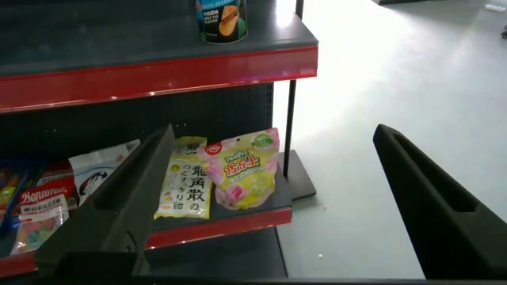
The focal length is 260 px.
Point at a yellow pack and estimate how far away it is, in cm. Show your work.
Location: (240, 158)
Edges: (212, 180), (277, 163)
Size in pixels = sqrt((277 - 212)^2 + (180 - 163)^2) = 67 px
Actual size: about 15.1 cm
Distance from the camera = focal length * actual size / size in pixels = 260 * 15.1 / 67 = 58.6 cm
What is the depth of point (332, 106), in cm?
172.3
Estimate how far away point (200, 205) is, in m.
0.633
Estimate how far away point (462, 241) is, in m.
0.071
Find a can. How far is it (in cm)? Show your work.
Location: (220, 13)
Edges: (198, 21), (246, 21)
Size in pixels = 246 - 198 = 48 px
Actual size: about 6.1 cm
Distance from the camera = focal length * actual size / size in pixels = 260 * 6.1 / 48 = 33.0 cm
